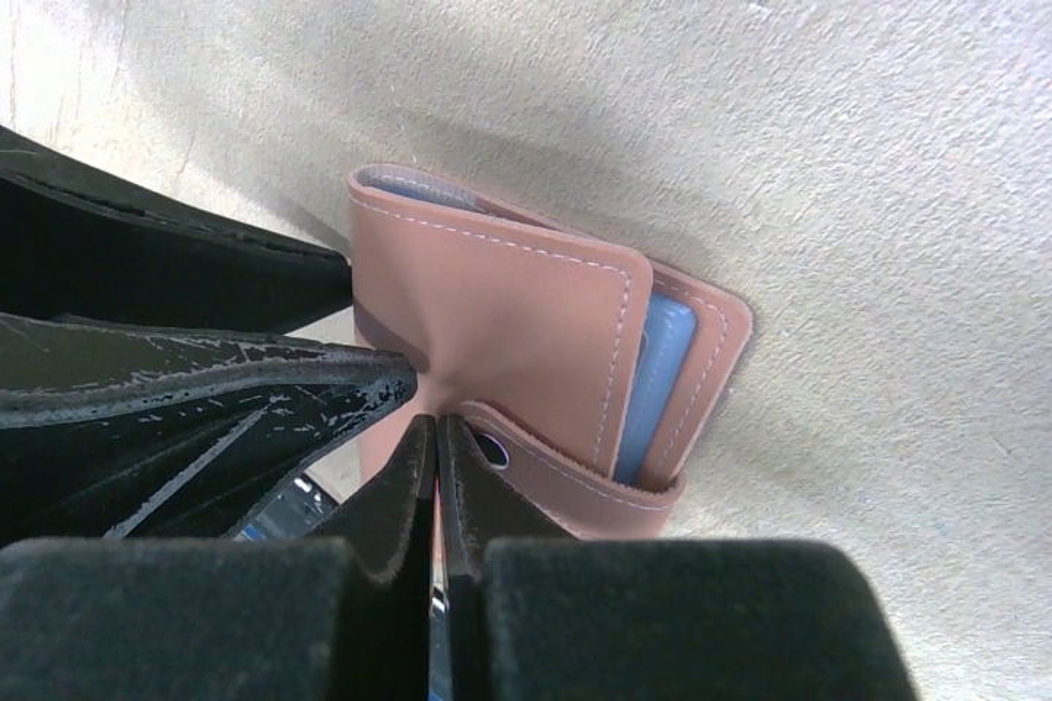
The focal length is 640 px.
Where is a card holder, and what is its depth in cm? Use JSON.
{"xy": [507, 300], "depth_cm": 11.9}
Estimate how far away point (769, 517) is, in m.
0.13
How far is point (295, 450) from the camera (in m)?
0.13
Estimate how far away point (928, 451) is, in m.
0.11
